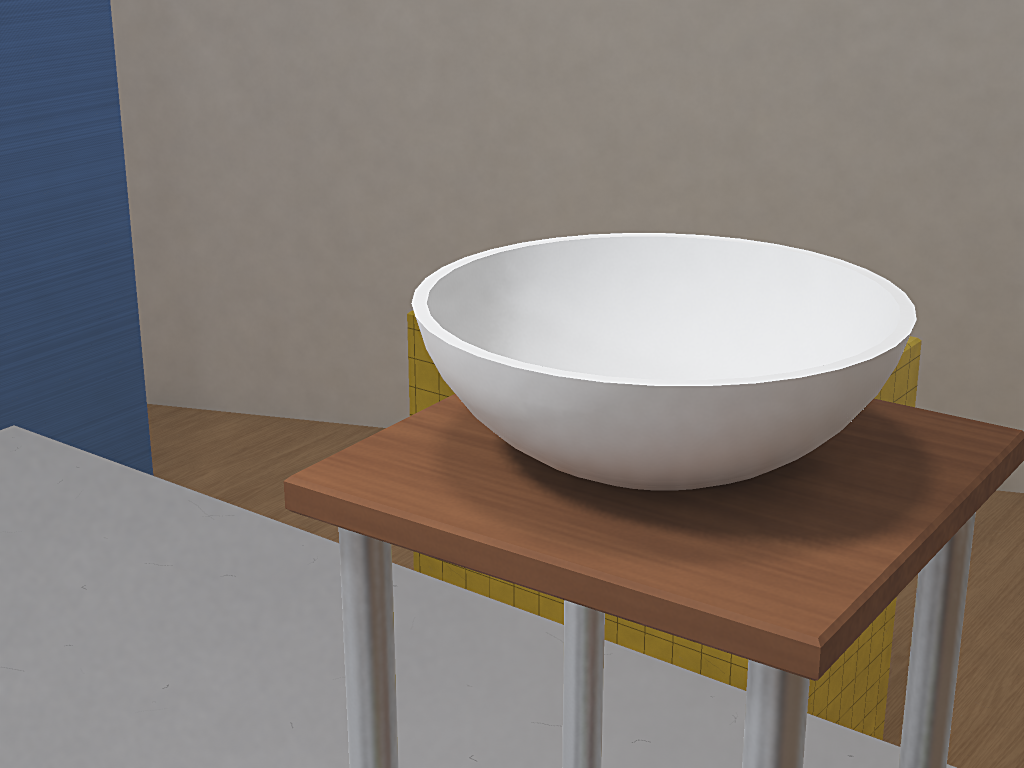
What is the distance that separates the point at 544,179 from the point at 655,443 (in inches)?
113.60

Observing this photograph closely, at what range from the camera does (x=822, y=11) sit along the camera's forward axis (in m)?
2.878

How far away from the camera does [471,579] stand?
2074 mm

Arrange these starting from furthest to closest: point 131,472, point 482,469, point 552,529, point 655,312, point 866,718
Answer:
point 866,718, point 131,472, point 655,312, point 482,469, point 552,529

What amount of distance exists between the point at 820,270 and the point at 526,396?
9.4 cm

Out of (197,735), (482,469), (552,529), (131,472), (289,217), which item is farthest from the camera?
(289,217)

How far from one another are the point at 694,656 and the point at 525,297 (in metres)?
1.586

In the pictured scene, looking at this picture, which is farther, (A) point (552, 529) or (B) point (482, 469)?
(B) point (482, 469)

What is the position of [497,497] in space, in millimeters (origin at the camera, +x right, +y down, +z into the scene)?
(-3, 22, 301)

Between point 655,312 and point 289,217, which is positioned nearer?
point 655,312

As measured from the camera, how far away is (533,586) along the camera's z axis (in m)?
0.281

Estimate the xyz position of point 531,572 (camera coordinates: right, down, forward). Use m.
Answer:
(0.004, 0.034, 0.280)

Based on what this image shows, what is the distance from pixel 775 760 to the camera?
26.9 cm

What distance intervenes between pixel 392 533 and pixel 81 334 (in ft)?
6.425

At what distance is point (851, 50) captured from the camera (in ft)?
9.478

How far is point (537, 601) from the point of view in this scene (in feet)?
6.600

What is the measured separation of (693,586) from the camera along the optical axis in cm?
26.7

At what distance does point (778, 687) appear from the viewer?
0.264 meters

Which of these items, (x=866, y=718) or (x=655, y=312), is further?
(x=866, y=718)

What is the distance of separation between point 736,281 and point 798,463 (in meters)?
0.054

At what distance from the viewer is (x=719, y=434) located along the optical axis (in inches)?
10.79

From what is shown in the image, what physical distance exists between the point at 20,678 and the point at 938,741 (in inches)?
22.64

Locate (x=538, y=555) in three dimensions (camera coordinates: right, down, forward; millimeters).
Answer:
(5, 31, 279)
